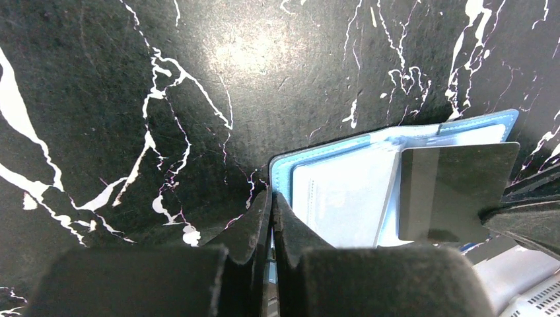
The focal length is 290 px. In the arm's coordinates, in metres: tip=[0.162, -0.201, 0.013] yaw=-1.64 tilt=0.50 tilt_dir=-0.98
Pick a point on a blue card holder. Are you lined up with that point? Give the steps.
Blue card holder: pixel (335, 178)
Going straight down, the gripper lands at: (269, 194)
Error right in the image ≈ 0.036 m
Error up in the image ≈ 0.003 m
Image right, in the arm's axes = (cos(yaw), sin(yaw)) = (cos(-1.64), sin(-1.64)) = (-0.069, -0.998)
Image up, in the arm's axes = (-sin(yaw), cos(yaw)) = (0.998, -0.069)
Move = error right * image right + error up * image up = 0.036 * (-0.069, -0.998) + 0.003 * (0.998, -0.069) = (0.001, -0.036) m
Target = tip + move = (0.162, -0.201) + (0.001, -0.036) = (0.163, -0.237) m
Distance to move = sqrt(0.001^2 + (-0.036)^2) = 0.036 m
Lined up (within 0.02 m)? 0.036 >= 0.02, so no
